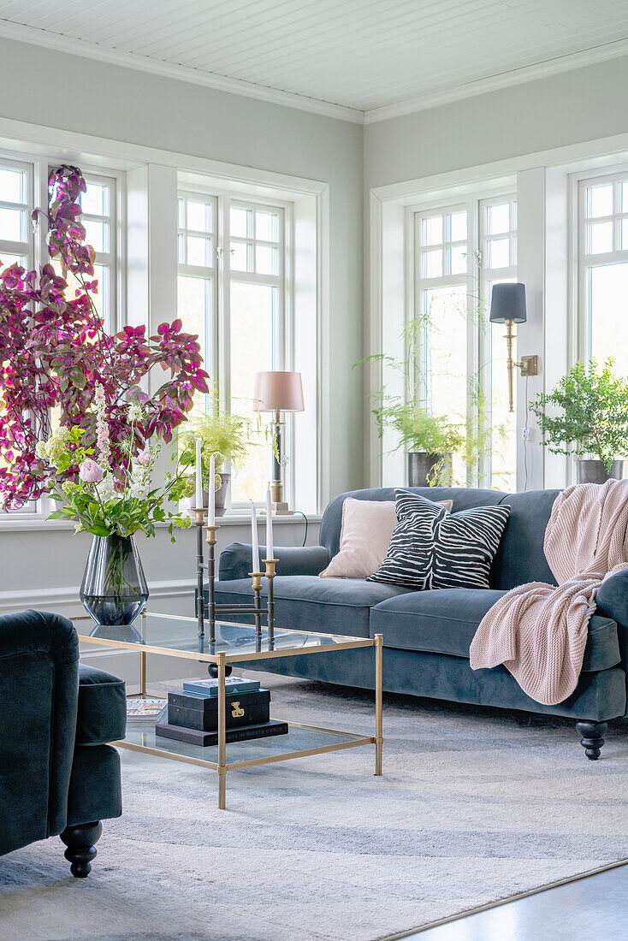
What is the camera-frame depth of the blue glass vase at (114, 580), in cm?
378.1
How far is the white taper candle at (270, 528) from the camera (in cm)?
347.5
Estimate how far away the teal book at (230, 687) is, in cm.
346.7
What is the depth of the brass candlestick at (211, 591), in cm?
360.2
